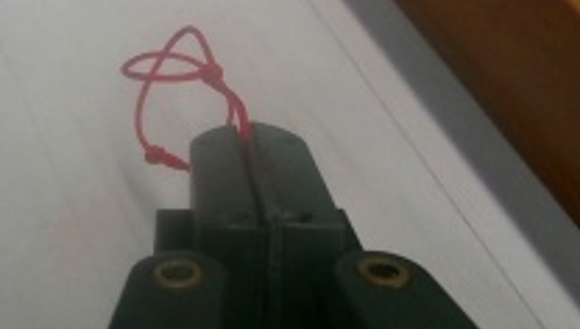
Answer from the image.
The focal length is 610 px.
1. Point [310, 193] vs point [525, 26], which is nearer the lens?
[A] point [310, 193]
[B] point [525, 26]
[A]
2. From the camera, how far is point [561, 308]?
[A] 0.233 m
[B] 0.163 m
[B]
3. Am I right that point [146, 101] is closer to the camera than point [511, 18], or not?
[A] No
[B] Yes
[A]
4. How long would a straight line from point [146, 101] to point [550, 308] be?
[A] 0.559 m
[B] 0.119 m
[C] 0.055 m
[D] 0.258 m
[B]
